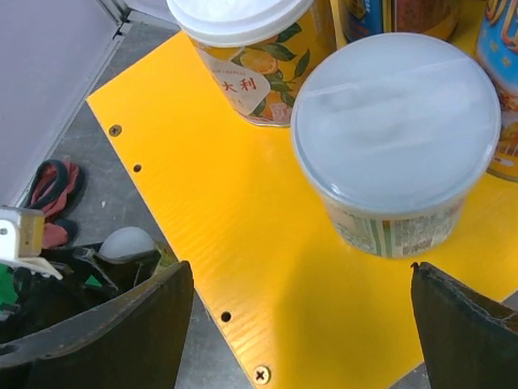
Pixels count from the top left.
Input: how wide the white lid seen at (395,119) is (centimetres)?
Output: 6.7 cm.
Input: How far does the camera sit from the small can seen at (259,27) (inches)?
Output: 6.2 in.
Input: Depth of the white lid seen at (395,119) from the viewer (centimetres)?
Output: 13.5 cm.
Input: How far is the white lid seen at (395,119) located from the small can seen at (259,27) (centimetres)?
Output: 6.6 cm.
